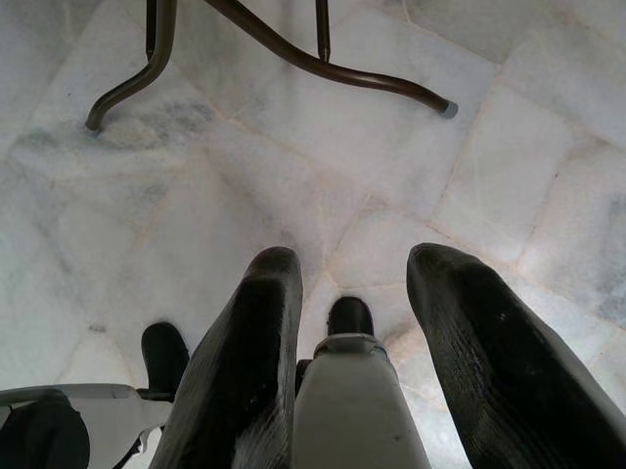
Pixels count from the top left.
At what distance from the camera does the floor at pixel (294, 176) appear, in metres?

Close to 0.684 m.

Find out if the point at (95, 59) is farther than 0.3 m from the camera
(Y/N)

Y

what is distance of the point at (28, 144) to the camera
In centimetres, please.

75.3 cm, roughly.

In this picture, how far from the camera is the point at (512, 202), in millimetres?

I'd estimate 642 mm.

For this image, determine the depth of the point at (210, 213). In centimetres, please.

Close to 69.3 cm.

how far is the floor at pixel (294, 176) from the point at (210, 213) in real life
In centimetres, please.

I get 16.1 cm.

